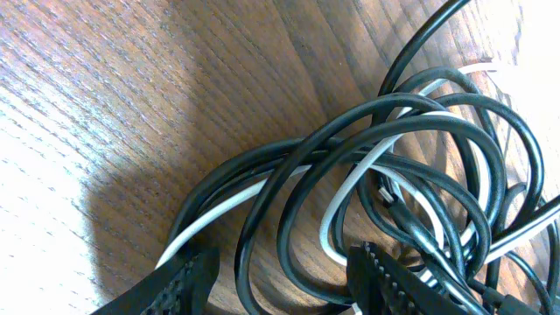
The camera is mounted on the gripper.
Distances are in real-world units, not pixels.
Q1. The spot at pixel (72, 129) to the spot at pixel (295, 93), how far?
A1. 7cm

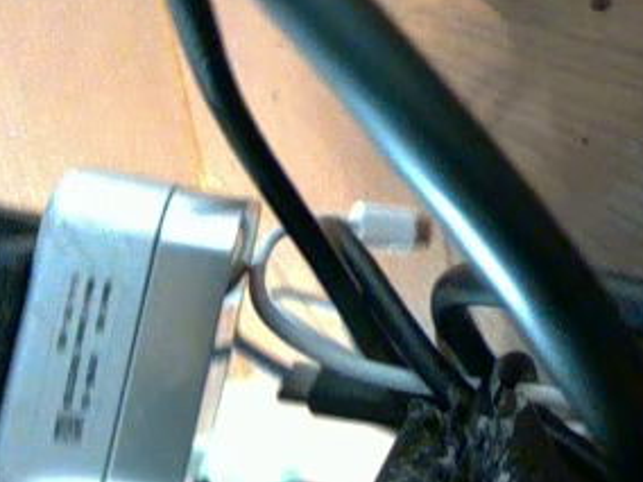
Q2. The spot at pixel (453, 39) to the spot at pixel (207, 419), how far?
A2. 11cm

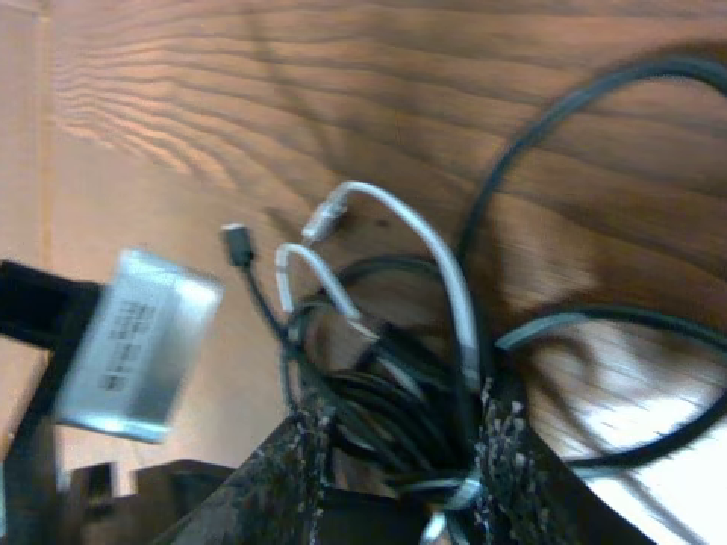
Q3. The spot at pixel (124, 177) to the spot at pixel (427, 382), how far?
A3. 35cm

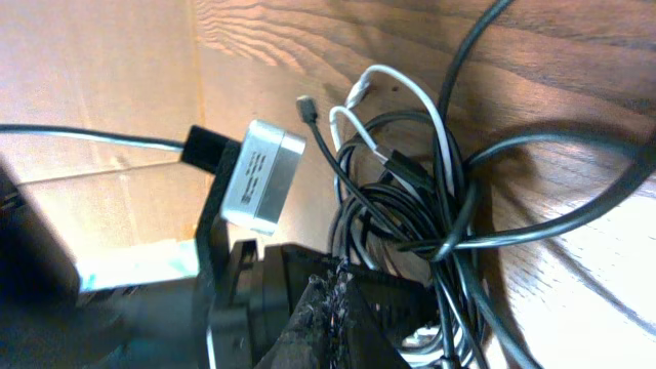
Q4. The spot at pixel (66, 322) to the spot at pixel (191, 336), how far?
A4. 4cm

